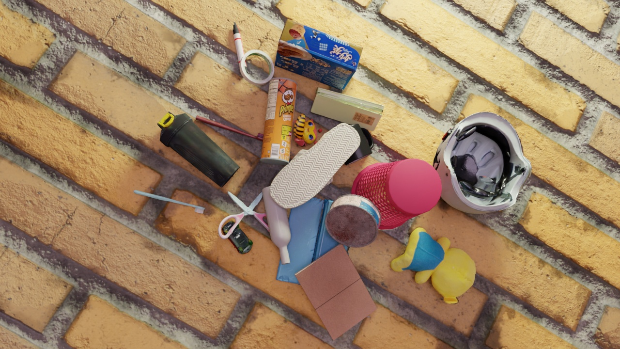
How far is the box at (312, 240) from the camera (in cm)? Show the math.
Edges: (315, 197), (297, 284)
Physical span: about 22.7 cm
Apparent span = sqrt((315 - 297)^2 + (284 - 197)^2) = 89 px
Focal length: about 440 px
Depth = focal length * physical span / apparent span = 440 * 22.7 / 89 = 112.2 cm
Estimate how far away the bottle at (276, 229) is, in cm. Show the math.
Edges: (269, 187), (283, 264)
Physical span: about 19.7 cm
Apparent span = sqrt((283 - 269)^2 + (264 - 187)^2) = 78 px
Depth = focal length * physical span / apparent span = 440 * 19.7 / 78 = 111.1 cm
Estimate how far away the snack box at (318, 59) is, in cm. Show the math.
Edges: (278, 40), (356, 69)
Physical span: about 21.6 cm
Apparent span = sqrt((356 - 278)^2 + (69 - 40)^2) = 83 px
Depth = focal length * physical span / apparent span = 440 * 21.6 / 83 = 114.5 cm
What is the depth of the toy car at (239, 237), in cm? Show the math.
Edges: (226, 223), (249, 251)
Physical span: about 9.2 cm
Apparent span = sqrt((249 - 226)^2 + (251 - 223)^2) = 36 px
Depth = focal length * physical span / apparent span = 440 * 9.2 / 36 = 112.4 cm
